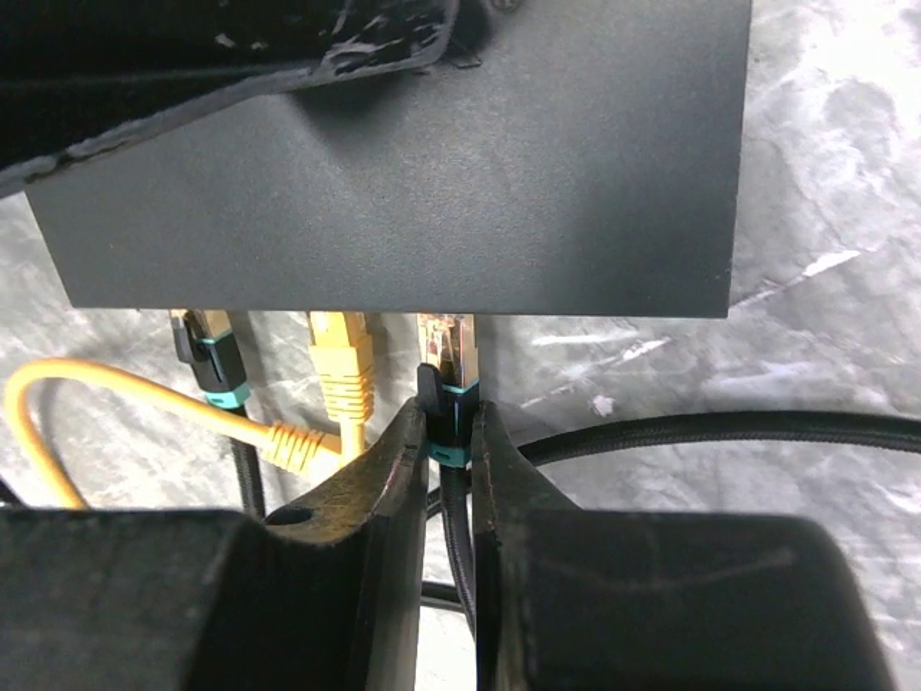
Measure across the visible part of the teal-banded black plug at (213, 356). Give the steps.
True size: about 1.3 cm
Edges: (189, 364), (238, 348)
Apparent size = sqrt((238 - 189)^2 + (364 - 348)^2) = 52 px
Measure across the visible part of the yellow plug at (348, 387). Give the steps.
True size: about 1.3 cm
Edges: (322, 389), (373, 386)
Apparent size = sqrt((373 - 322)^2 + (389 - 386)^2) = 51 px
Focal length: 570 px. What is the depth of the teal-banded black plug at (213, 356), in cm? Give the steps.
Depth = focal length * true size / apparent size = 570 * 1.3 / 52 = 14.2 cm
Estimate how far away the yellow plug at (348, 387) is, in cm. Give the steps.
Depth = focal length * true size / apparent size = 570 * 1.3 / 51 = 14.5 cm
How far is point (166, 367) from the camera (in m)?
0.183
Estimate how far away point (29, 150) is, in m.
0.062
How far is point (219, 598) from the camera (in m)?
0.031
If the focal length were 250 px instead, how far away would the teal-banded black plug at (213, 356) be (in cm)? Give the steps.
Depth = focal length * true size / apparent size = 250 * 1.3 / 52 = 6.2 cm
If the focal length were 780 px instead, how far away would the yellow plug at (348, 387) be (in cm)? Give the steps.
Depth = focal length * true size / apparent size = 780 * 1.3 / 51 = 19.9 cm
